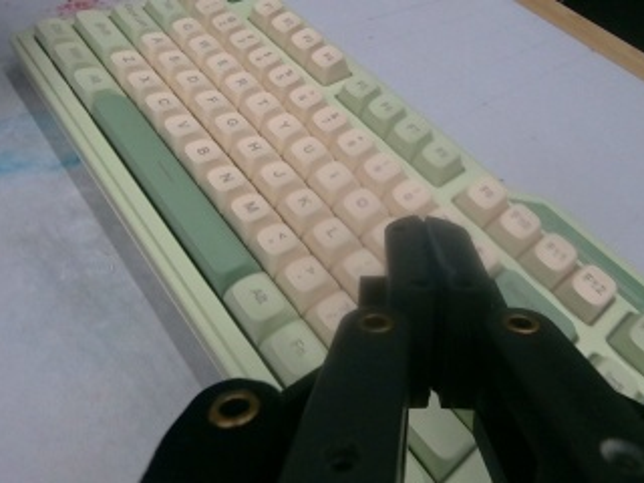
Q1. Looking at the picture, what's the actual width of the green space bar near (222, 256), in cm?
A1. Approx. 1.7 centimetres.

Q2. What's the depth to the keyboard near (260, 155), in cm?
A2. Approx. 19.0 centimetres.

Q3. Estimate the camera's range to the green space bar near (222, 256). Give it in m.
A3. Approx. 0.160 metres.

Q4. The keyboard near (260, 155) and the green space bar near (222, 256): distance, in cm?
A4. Approx. 5.3 centimetres.

